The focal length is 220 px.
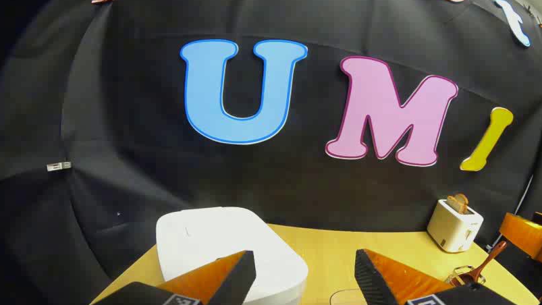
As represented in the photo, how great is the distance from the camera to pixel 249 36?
0.46 meters

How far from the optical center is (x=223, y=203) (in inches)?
27.45

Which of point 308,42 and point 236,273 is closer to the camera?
point 236,273

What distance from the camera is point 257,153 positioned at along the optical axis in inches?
22.96

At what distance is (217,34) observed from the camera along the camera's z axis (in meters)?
0.47

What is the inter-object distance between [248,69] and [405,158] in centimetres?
49.9

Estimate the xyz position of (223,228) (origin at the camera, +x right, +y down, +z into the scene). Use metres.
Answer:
(-0.096, 0.165, 0.390)

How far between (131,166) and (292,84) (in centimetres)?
62.3

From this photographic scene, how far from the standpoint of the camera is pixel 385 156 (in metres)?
0.52

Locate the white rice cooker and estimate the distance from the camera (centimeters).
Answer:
[225, 246], 33.3 centimeters

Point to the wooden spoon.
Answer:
(482, 263)

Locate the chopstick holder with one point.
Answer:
(457, 279)

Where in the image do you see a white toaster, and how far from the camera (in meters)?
(454, 225), 0.469 meters

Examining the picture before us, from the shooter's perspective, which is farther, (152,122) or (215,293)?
(152,122)

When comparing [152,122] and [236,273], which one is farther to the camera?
[152,122]

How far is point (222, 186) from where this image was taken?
2.153ft

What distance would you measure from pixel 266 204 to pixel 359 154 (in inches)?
13.19

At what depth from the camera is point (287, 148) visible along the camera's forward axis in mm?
562

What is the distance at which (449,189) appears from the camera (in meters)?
0.54

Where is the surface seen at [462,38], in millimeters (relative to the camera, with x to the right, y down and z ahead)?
(499, -373, 332)

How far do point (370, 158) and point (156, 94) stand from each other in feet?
2.10
